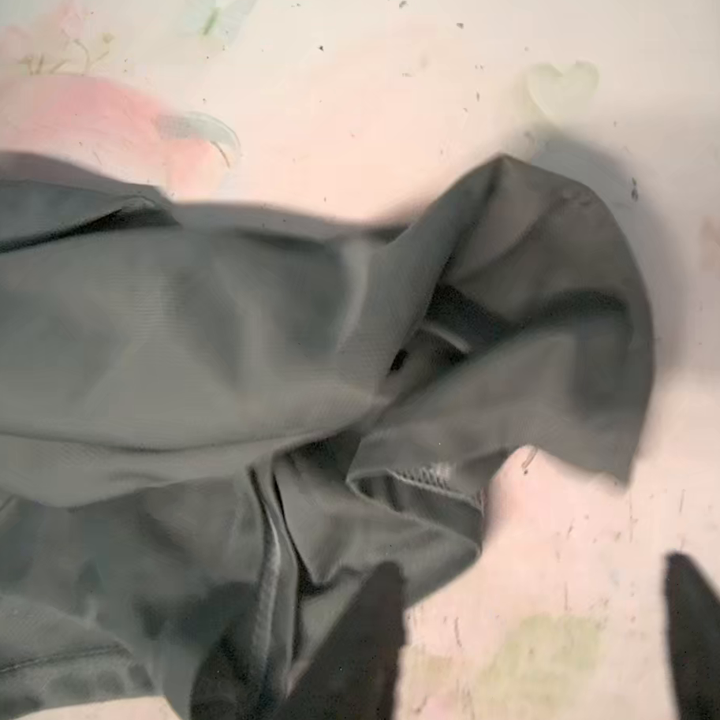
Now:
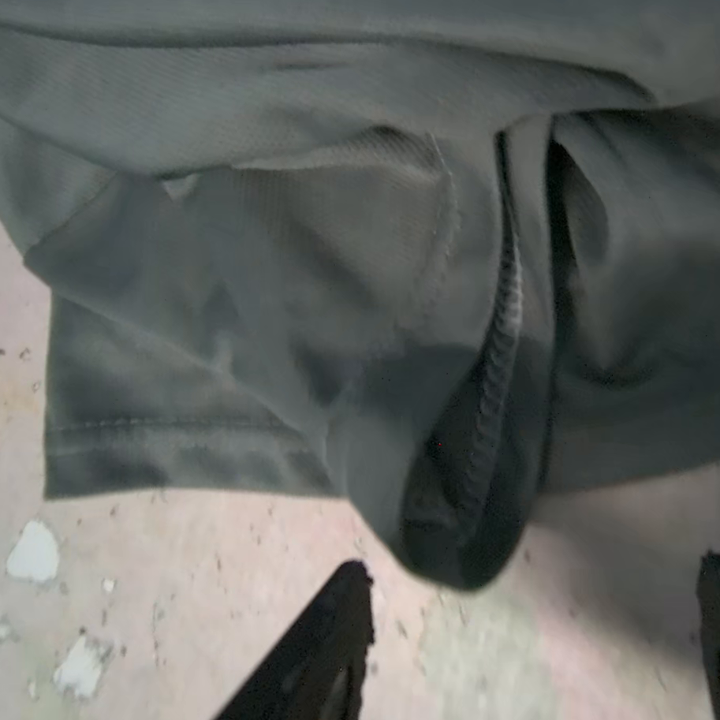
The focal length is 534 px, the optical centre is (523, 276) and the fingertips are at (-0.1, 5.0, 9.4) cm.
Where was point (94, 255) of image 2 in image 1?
out of view
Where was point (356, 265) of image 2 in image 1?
[182, 539]
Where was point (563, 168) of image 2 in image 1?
[276, 482]
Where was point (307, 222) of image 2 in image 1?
[152, 515]
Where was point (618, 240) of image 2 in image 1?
[300, 517]
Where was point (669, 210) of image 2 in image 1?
[321, 500]
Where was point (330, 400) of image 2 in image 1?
[156, 634]
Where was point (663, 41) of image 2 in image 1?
[303, 417]
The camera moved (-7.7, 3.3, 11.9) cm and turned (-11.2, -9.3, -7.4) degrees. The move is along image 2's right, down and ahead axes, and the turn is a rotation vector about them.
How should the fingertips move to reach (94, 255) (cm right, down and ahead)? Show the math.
In image 1: out of view, so can't triangulate
Estimated depth: about 15.4 cm
Right of the camera = (x - centre x) * depth / focal length = (94 - 523) * 15.4 / 534 = -12.4 cm
Down from the camera = (y - centre y) * depth / focal length = (255 - 276) * 15.4 / 534 = -0.6 cm
Offset = (right, down, depth) - fingertips = (-12.4, -0.6, 15.4) - (-0.1, 5.0, 9.4) = (-12.3, -5.6, 6.0) cm
Is that point where the fingertips would close? no
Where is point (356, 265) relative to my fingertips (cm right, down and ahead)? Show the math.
In image 1: (182, 539)
Lens distortion: small, but non-square pixels can throw off triangulation
Estimated depth: about 13.0 cm
Right of the camera = (x - centre x) * depth / focal length = (356 - 523) * 13.0 / 534 = -4.1 cm
Down from the camera = (y - centre y) * depth / focal length = (265 - 276) * 13.0 / 534 = -0.3 cm
Offset = (right, down, depth) - fingertips = (-4.1, -0.3, 13.0) - (-0.1, 5.0, 9.4) = (-4.0, -5.3, 3.6) cm
Is that point where the fingertips would close? no
